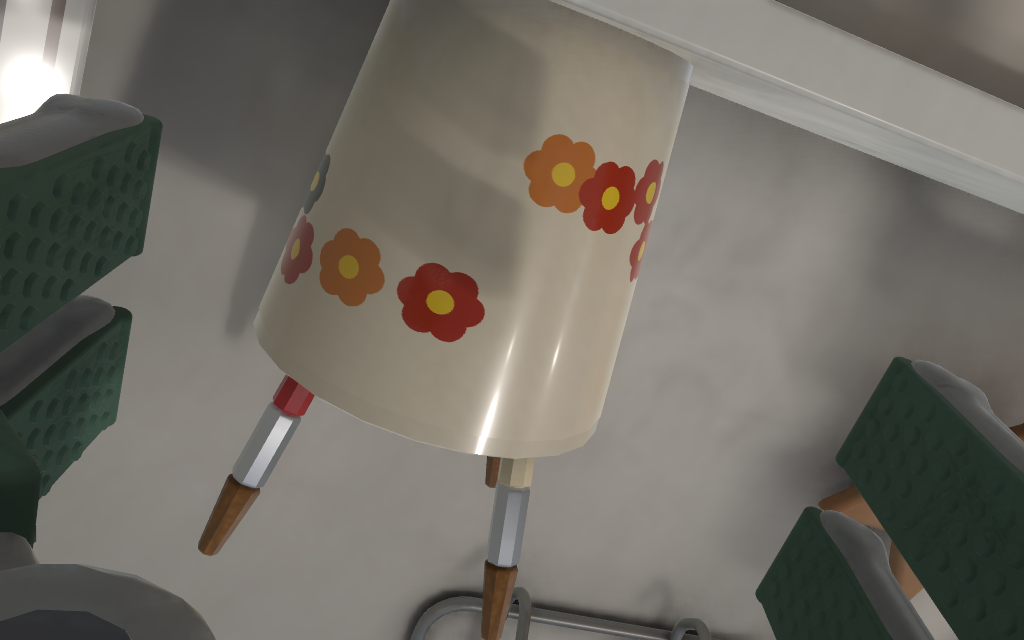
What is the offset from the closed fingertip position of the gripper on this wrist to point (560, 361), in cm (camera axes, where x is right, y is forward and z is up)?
(1.5, 8.6, 0.0)

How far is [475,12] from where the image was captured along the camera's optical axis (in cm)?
19.2

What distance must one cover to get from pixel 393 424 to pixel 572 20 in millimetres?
107

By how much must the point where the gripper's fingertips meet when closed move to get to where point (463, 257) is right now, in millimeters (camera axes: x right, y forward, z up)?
(-10, 70, 26)

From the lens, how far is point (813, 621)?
0.126 metres

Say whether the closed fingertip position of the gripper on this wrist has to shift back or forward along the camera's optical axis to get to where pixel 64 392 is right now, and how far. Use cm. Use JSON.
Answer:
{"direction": "back", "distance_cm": 2.1}

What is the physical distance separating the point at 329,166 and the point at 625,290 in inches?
3.45

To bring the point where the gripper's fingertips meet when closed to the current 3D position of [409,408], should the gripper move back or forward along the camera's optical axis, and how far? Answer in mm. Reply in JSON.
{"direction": "forward", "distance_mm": 76}

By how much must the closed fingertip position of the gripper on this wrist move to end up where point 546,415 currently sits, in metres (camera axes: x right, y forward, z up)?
(0.011, 0.089, -0.015)

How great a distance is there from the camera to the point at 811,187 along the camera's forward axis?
0.367 meters

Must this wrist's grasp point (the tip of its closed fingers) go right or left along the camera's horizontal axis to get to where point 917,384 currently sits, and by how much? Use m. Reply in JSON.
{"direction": "right", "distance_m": 0.061}

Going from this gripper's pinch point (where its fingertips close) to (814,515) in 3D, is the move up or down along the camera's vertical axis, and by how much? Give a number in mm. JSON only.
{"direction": "down", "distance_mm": 22}

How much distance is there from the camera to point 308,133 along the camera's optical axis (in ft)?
1.052

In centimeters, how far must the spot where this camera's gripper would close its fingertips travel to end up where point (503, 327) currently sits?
7.5

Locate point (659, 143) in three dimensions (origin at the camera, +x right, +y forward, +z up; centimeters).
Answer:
(3.9, 21.5, 4.7)

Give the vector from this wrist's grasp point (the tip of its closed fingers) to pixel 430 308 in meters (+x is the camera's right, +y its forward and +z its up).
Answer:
(-0.018, 0.072, 0.013)

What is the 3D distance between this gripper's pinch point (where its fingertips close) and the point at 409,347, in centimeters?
7.8

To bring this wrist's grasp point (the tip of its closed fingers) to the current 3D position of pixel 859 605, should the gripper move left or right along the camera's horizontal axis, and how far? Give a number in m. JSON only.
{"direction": "right", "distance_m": 0.052}

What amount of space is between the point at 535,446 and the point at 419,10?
0.116m

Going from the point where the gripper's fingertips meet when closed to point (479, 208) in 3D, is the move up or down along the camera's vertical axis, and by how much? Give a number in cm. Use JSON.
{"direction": "up", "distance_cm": 3.7}
